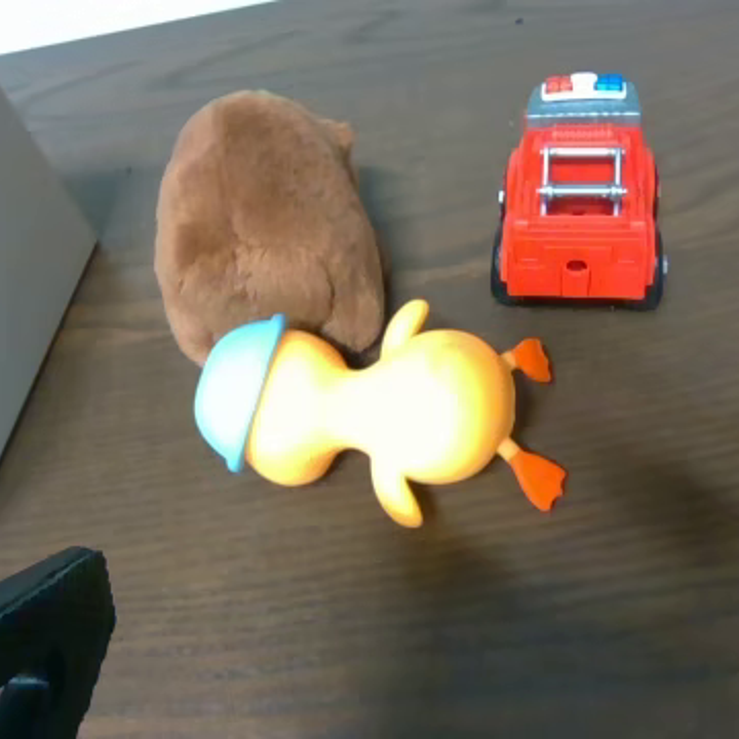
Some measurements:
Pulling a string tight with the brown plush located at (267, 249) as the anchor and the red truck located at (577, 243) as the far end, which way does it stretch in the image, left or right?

right

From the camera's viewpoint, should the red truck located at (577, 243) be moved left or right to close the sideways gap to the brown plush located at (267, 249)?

left

